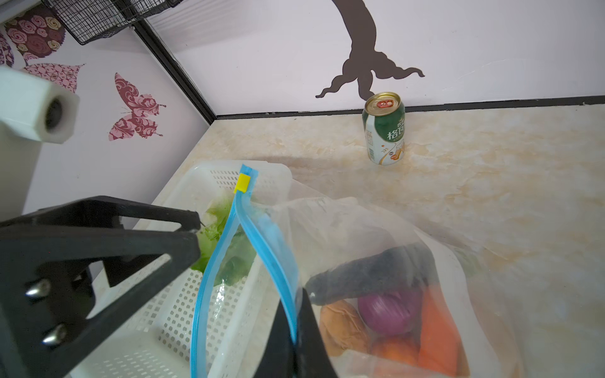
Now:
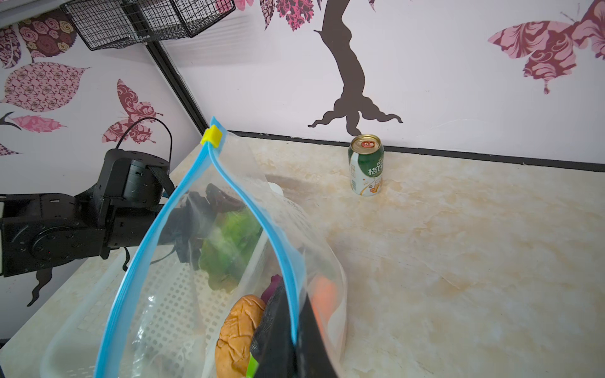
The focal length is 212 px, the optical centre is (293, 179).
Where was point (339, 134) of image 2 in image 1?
[351, 101]
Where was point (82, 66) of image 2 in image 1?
[77, 64]
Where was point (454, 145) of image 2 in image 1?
[489, 95]
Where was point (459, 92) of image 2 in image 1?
[495, 25]
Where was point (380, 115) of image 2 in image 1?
[397, 71]
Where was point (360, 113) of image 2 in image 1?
[373, 72]
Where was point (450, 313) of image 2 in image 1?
[498, 289]
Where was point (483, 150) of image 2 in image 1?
[526, 95]
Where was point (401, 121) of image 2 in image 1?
[422, 74]
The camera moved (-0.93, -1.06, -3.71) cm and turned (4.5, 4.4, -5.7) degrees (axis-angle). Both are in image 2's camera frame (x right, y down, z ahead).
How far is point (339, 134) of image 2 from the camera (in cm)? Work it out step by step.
Same point in image 1: (351, 101)
Lens distortion: small
With the camera's turn undone = (351, 101) rotated by (-4.5, -4.4, 5.7) degrees = (339, 126)
Shift in y = 126 - 134 = -8 px, too small to triangulate
Estimated depth: about 61.1 cm
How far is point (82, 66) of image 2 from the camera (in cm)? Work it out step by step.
Same point in image 1: (77, 64)
Lens distortion: small, but non-square pixels can throw off triangulation
Estimated depth: about 53.8 cm
